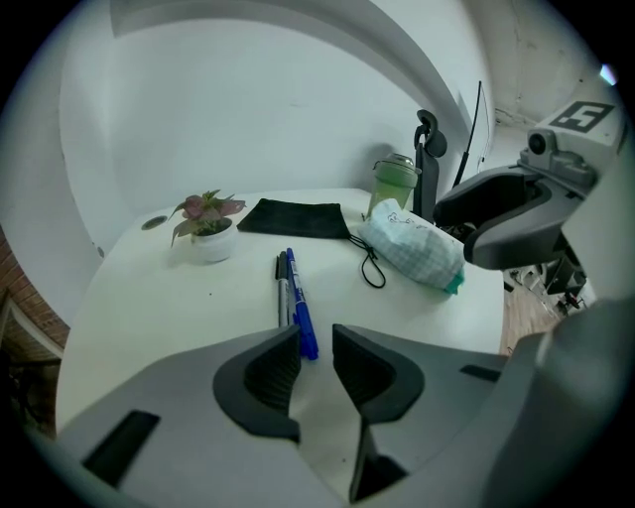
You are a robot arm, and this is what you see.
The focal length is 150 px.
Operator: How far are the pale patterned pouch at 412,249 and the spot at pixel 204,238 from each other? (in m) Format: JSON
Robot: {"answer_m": 0.253}
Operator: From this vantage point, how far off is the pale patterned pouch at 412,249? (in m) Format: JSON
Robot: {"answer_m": 0.178}
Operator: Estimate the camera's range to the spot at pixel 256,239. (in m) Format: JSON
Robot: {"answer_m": 0.225}
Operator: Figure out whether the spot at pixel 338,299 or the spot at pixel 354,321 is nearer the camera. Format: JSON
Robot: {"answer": "spot at pixel 354,321"}
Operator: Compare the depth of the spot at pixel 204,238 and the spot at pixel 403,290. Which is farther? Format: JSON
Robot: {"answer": "spot at pixel 403,290"}
